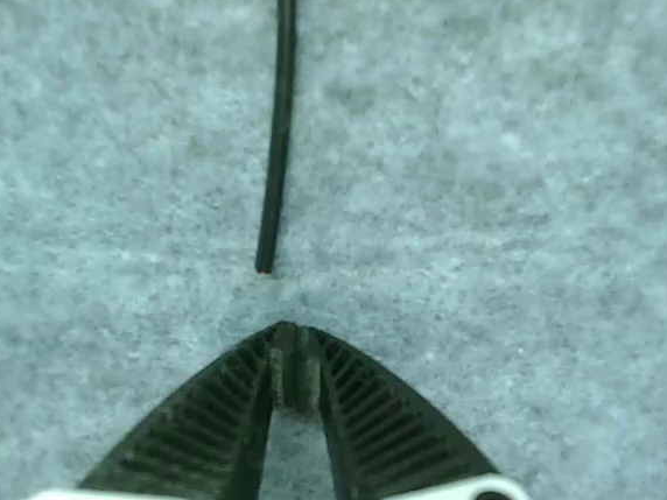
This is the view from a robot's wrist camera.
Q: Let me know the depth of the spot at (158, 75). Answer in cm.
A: 12.8 centimeters
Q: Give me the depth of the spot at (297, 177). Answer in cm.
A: 13.2 centimeters
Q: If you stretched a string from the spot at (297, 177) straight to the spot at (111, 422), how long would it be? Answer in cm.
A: 8.6 centimeters
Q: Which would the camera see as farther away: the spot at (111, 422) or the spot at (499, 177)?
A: The spot at (111, 422)
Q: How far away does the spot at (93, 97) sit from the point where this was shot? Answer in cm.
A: 13.0 centimeters
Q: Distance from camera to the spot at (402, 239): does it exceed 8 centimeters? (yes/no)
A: Yes
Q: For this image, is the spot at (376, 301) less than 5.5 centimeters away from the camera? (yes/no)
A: No
